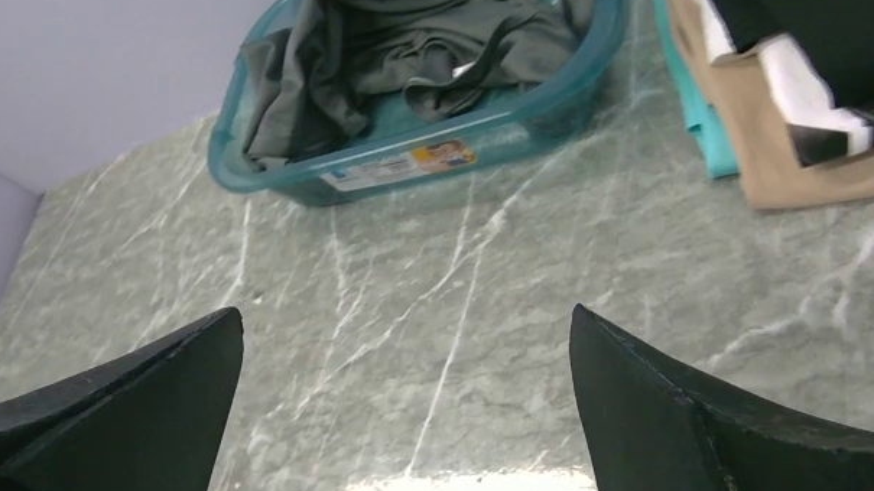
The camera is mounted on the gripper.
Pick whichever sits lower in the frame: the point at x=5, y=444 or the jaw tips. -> The point at x=5, y=444 is lower in the frame.
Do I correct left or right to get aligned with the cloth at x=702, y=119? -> In this image, the cloth at x=702, y=119 sits on the gripper's right.
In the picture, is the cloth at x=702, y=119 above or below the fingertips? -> The cloth at x=702, y=119 appears above the fingertips in the picture.
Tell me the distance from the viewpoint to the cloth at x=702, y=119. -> The depth of the cloth at x=702, y=119 is 358 mm.
